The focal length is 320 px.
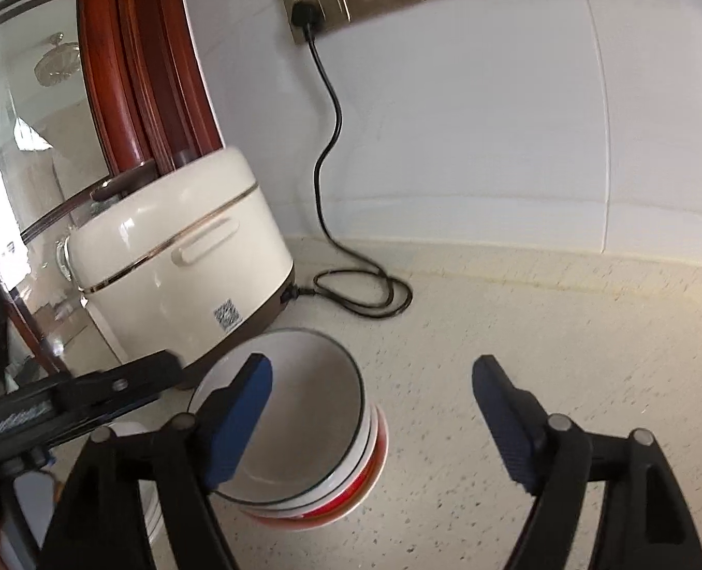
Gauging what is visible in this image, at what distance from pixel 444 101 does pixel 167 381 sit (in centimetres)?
31.4

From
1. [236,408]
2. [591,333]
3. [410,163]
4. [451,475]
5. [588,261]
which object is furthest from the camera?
[410,163]

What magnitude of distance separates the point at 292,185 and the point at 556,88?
14.61 inches

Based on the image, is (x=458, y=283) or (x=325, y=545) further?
(x=458, y=283)

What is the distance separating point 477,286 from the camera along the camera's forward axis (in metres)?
0.34

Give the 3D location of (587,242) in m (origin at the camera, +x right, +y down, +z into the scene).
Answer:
(0.234, -0.041, 0.252)

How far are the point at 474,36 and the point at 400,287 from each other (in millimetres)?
287

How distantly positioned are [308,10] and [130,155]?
1.328ft

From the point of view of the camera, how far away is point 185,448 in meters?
0.07

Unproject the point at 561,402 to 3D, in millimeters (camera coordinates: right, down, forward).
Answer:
(156, 89, 189)

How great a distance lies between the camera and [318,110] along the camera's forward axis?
1.149 feet

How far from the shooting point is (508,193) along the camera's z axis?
279 millimetres

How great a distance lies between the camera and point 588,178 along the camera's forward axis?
219 millimetres

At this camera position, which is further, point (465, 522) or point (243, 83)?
point (243, 83)

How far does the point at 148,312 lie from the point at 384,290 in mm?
265

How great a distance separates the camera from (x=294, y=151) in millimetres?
413

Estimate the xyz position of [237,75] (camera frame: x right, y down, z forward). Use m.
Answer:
(-0.178, -0.314, 0.385)

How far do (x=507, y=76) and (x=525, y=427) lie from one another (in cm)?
27.8

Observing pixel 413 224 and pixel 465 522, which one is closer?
pixel 465 522

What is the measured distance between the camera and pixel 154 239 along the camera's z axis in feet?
0.83

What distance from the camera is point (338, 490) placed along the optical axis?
12.8cm

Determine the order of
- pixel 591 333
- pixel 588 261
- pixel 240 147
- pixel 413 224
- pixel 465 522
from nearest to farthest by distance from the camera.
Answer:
pixel 465 522
pixel 591 333
pixel 588 261
pixel 413 224
pixel 240 147

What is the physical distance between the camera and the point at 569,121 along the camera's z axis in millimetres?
202
